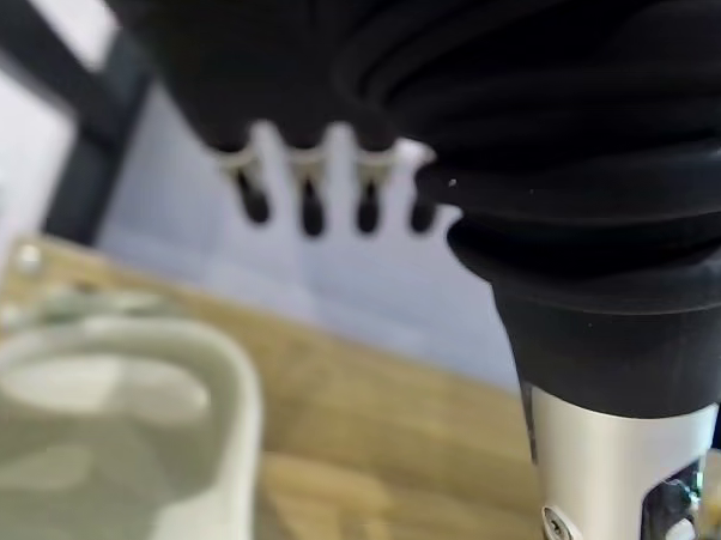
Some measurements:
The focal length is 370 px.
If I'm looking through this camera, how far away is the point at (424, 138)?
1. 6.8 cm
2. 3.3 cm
1
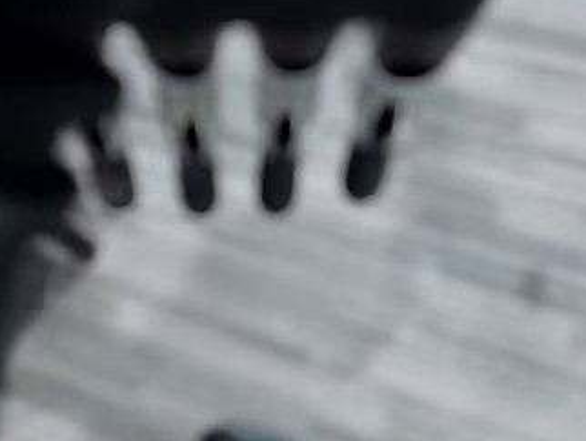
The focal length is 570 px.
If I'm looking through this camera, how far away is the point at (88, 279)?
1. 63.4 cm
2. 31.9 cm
1
